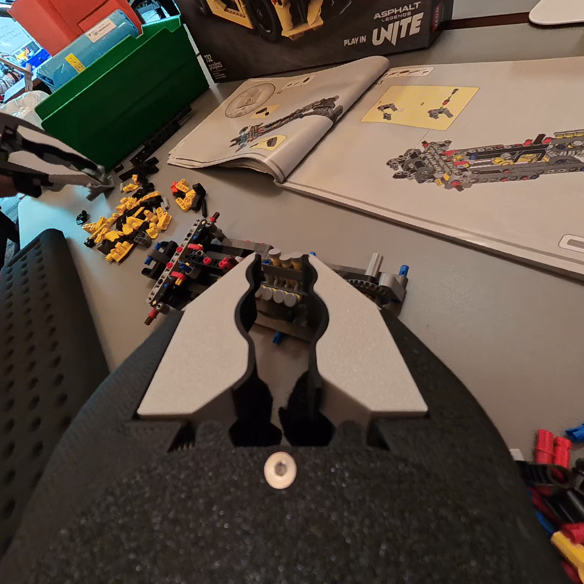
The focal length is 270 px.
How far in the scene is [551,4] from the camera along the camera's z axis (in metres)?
0.253

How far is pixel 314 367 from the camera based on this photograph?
0.246ft

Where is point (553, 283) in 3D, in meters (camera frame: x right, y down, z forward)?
(0.136, -0.005, 0.144)

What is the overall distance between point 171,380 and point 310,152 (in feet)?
0.876

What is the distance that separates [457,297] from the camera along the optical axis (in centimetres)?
15.7

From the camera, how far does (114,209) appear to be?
384 millimetres

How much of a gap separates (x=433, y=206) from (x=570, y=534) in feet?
0.561

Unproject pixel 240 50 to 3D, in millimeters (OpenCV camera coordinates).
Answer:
(-82, -382, 412)

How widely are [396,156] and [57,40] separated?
1527 mm

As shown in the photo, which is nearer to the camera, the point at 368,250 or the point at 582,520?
the point at 582,520

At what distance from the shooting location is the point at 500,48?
253 millimetres

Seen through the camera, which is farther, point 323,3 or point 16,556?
point 323,3

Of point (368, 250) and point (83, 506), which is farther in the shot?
point (368, 250)

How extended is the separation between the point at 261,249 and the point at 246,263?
0.324ft

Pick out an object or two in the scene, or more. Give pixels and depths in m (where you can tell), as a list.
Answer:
- half-built chassis (229,266)
- open instruction booklet (381,144): 0.241 m

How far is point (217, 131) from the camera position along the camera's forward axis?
0.384 m

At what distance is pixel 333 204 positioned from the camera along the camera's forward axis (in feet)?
0.752

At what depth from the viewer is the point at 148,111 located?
0.458m
